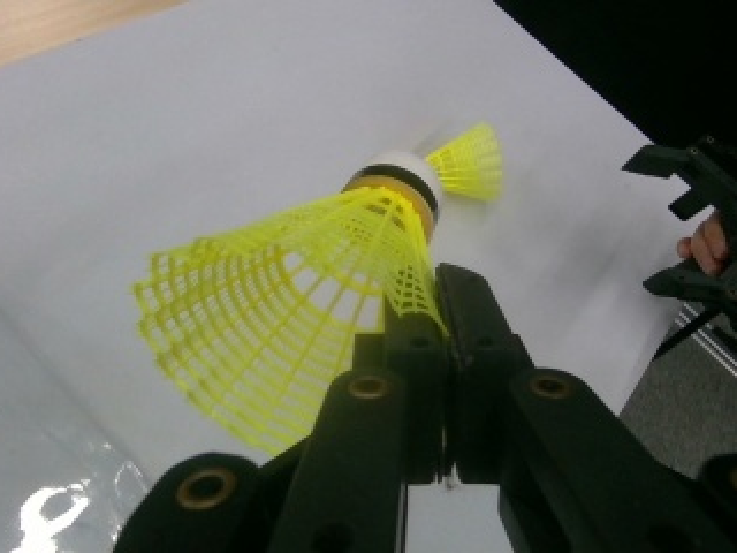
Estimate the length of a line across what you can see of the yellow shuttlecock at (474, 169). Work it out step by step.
Actual size ≈ 5.8 cm
Opposite edges: (455, 138), (493, 199)
Apparent size = √((493 - 455)² + (199 - 138)²) = 72 px
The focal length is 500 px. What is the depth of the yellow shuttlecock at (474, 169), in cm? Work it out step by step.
Distance from the camera = focal length × actual size / apparent size = 500 × 5.8 / 72 = 40.3 cm
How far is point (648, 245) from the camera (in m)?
0.474
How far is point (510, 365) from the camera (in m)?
0.078
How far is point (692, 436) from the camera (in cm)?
124.6
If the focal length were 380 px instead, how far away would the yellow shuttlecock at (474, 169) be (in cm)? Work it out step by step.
Distance from the camera = focal length × actual size / apparent size = 380 × 5.8 / 72 = 30.6 cm
